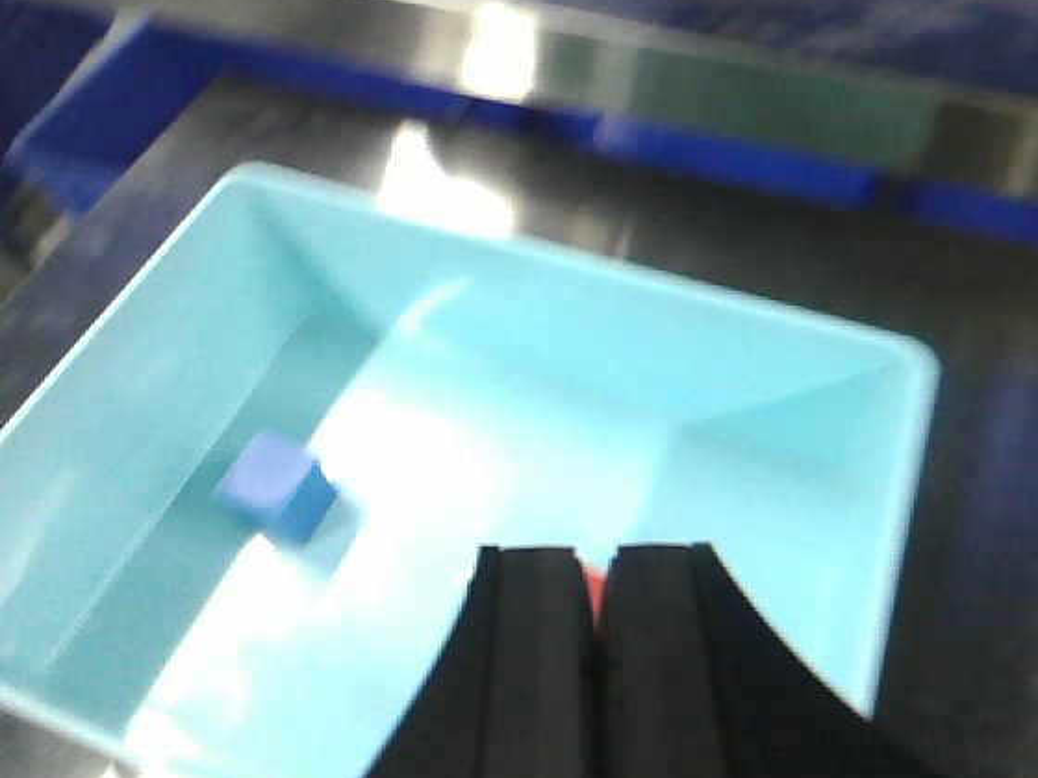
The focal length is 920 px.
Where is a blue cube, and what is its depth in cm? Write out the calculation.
Position in the image: (278, 493)
Opposite edges: (236, 457), (324, 516)
Span in pixels = sqrt((324 - 236)^2 + (516 - 457)^2) = 106 px
Physical span ≈ 4.6 cm
Depth = focal length * physical span / span in pixels = 920 * 4.6 / 106 = 39.9 cm
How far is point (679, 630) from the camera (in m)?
0.10
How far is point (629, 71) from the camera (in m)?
0.49
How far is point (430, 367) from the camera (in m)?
0.47
